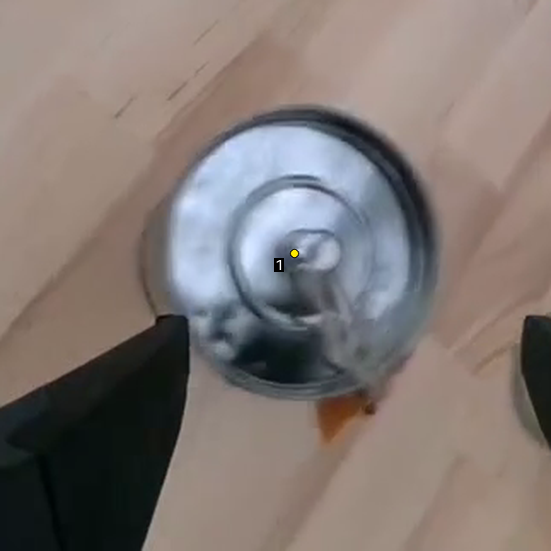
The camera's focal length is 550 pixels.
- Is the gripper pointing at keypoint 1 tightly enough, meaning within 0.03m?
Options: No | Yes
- Yes
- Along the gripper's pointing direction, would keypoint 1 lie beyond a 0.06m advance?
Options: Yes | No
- No
